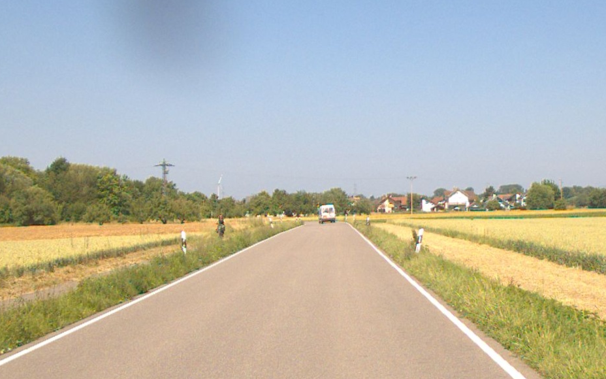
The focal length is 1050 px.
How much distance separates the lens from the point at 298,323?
14577 mm

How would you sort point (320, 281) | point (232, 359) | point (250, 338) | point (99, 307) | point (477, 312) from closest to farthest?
point (232, 359)
point (250, 338)
point (477, 312)
point (99, 307)
point (320, 281)

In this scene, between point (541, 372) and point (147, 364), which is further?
point (147, 364)

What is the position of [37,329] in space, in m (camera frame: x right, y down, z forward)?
(-3.63, 1.82, 14.61)

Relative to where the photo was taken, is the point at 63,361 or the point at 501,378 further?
the point at 63,361

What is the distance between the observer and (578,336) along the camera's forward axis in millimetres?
11188

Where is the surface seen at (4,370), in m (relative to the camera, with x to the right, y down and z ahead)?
(-3.18, 1.85, 11.39)

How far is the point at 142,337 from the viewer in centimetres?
1371

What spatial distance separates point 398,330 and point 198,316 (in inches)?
147

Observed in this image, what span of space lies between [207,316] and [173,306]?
103 inches

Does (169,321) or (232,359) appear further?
(169,321)

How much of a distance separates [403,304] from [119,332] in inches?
204

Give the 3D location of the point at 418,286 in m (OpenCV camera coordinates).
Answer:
(2.41, 1.93, 21.87)

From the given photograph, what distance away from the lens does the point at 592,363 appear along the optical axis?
9.25 meters

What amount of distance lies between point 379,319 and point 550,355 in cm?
505

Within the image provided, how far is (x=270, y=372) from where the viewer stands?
10.2m

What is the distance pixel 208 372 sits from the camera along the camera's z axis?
34.1 ft

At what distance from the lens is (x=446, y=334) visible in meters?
13.4

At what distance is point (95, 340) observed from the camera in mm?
13810

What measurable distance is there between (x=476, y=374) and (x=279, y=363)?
83.4 inches

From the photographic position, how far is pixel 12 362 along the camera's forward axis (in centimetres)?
1200

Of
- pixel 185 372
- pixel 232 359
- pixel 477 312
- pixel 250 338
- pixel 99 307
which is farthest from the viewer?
pixel 99 307

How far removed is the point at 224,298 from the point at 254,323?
4937mm
